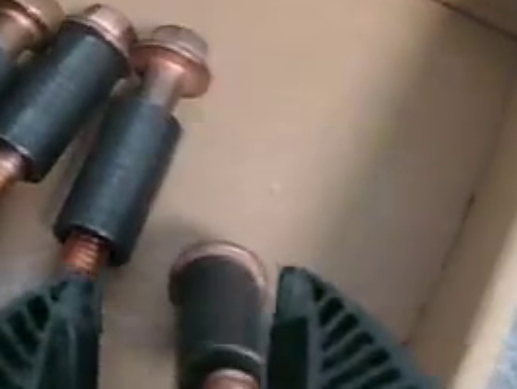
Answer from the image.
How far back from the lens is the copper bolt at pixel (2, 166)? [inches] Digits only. 7.6
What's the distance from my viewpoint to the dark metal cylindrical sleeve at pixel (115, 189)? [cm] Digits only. 18.8
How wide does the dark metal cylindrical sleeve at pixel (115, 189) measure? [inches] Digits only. 0.7
